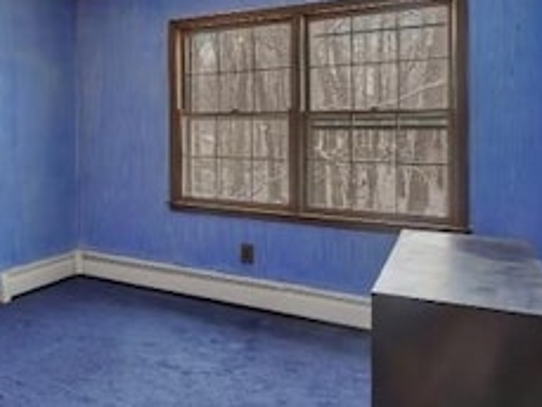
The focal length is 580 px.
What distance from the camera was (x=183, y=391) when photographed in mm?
2788

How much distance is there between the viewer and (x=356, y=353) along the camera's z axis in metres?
3.43

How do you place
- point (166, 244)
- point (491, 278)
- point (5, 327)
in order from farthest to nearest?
point (166, 244), point (5, 327), point (491, 278)

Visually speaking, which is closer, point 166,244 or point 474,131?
point 474,131

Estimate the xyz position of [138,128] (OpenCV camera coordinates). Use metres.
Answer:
(-1.06, -0.58, 4.33)

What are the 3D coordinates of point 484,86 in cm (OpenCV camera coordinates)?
(108, -65, 346)

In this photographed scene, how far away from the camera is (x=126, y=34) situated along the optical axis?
4253 millimetres

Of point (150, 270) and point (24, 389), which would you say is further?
point (150, 270)

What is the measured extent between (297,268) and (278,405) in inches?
51.5

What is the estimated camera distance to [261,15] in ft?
12.7

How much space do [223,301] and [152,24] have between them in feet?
6.87

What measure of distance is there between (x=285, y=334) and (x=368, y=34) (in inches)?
74.9

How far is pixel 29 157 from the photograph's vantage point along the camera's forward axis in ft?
13.2

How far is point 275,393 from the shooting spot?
2.86 m

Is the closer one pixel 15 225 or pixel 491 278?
pixel 491 278

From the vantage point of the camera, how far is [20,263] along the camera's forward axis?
3994mm

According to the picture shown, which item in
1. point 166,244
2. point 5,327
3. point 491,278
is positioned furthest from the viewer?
point 166,244

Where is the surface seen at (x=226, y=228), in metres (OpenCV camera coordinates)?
(-0.37, 0.17, 4.15)

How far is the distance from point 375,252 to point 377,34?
4.35 ft

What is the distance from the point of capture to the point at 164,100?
421 centimetres

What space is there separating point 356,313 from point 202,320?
941mm

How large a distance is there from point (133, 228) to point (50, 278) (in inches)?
29.8

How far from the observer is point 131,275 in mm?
4428
